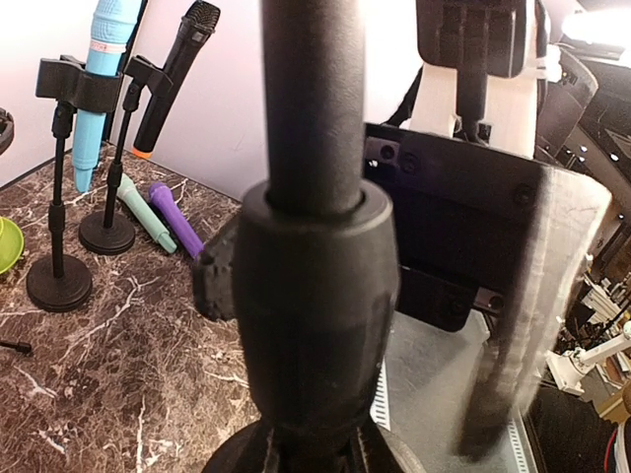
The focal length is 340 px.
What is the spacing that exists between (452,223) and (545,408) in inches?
35.04

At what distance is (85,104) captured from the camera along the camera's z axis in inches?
10.40

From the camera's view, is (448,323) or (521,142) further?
(521,142)

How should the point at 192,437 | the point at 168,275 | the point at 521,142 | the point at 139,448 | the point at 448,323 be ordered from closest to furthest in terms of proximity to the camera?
the point at 448,323 → the point at 521,142 → the point at 139,448 → the point at 192,437 → the point at 168,275

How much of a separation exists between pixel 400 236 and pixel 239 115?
783 mm

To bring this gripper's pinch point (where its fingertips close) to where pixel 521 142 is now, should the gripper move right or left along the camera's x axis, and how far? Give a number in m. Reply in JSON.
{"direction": "right", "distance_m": 0.104}

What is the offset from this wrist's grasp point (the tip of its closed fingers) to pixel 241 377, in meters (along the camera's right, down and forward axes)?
(-0.098, 0.148, 0.362)

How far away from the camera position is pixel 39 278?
15.15 inches

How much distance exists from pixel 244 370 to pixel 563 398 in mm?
841

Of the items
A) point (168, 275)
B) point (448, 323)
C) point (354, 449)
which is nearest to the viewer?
point (354, 449)

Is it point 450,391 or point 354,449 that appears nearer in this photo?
point 354,449

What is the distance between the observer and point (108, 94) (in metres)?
0.27

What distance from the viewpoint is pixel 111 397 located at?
13.25 inches

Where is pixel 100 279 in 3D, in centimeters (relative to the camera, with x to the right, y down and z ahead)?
(-32.8, 6.6, 46.5)

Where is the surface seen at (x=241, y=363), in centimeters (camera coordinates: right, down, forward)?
(-9.9, 18.7, 47.5)

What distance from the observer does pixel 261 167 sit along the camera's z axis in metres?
0.87

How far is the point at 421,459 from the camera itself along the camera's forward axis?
0.45 metres

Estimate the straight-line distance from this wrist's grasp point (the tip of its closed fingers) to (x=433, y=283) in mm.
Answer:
61

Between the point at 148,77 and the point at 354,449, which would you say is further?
the point at 148,77

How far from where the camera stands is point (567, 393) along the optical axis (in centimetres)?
71.1

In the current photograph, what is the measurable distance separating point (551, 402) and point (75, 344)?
1028 millimetres

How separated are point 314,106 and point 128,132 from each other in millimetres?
1000

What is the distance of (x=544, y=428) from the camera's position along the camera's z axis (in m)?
0.60

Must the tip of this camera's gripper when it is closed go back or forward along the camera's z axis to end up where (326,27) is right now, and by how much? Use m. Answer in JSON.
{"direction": "back", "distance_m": 0.057}

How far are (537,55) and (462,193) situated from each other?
100mm

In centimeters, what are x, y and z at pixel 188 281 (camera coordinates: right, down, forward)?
(-20.5, 7.5, 55.7)

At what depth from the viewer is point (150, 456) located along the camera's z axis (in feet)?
1.00
